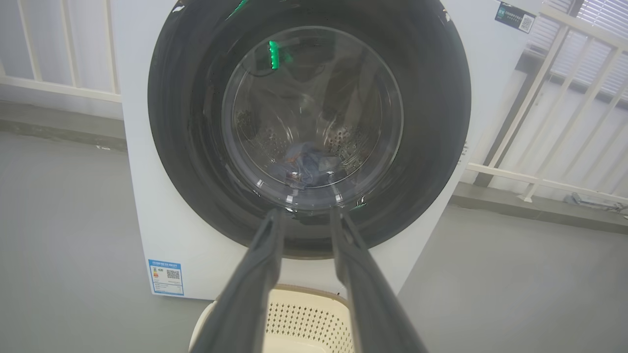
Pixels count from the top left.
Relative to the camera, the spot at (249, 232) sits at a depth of 0.414 metres.
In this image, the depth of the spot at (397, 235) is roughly 0.480 metres.
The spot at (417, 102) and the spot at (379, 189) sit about 0.155 metres from each other.
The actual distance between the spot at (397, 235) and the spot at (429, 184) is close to 0.139 metres.
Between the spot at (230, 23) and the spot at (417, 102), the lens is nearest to the spot at (230, 23).
